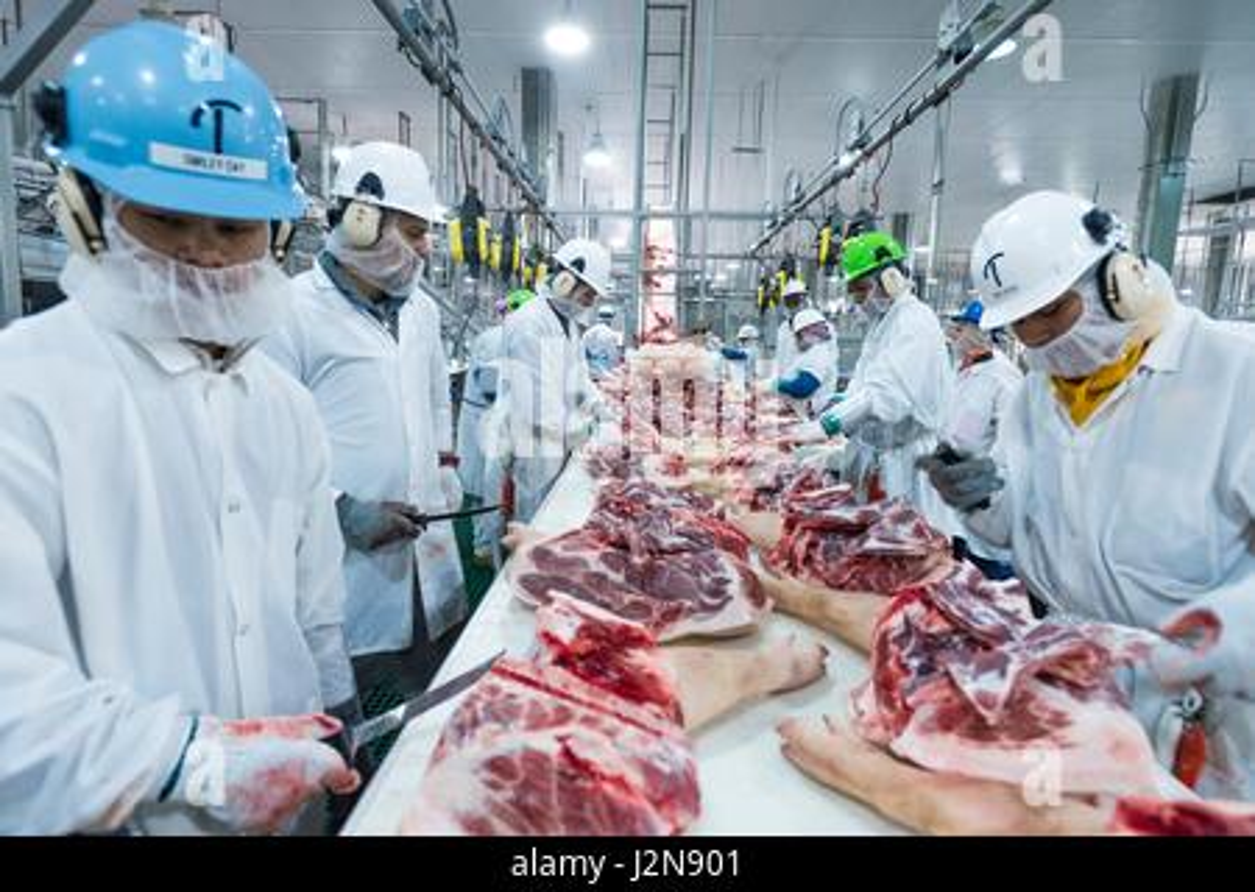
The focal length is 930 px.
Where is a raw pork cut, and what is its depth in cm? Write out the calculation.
Position in the image: (1002, 692)
Edge pixels: (874, 645), (1153, 754)
Size in the image = √((1153 − 874)² + (754 − 645)²) = 300 px
True size ≈ 31.2 cm
Distance = focal length × true size / size in the image = 930 × 31.2 / 300 = 96.7 cm
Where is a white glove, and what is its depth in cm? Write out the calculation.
Position in the image: (260, 770)
Edge pixels: (168, 781), (350, 767)
Size in the image = √((350 − 168)² + (781 − 767)²) = 183 px
True size ≈ 16.8 cm
Distance = focal length × true size / size in the image = 930 × 16.8 / 183 = 85.4 cm
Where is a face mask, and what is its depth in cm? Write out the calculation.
Position in the image: (177, 294)
Edge pixels: (65, 271), (288, 310)
Size in the image = √((288 − 65)² + (310 − 271)²) = 226 px
True size ≈ 23.0 cm
Distance = focal length × true size / size in the image = 930 × 23.0 / 226 = 94.6 cm
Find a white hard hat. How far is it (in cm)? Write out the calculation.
Position in the image: (1038, 255)
Edge pixels: (980, 294), (1097, 210)
Size in the image = √((1097 − 980)² + (294 − 210)²) = 144 px
True size ≈ 20.3 cm
Distance = focal length × true size / size in the image = 930 × 20.3 / 144 = 131.1 cm
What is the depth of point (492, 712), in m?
0.947
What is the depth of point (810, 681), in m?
1.169
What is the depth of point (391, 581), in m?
1.780
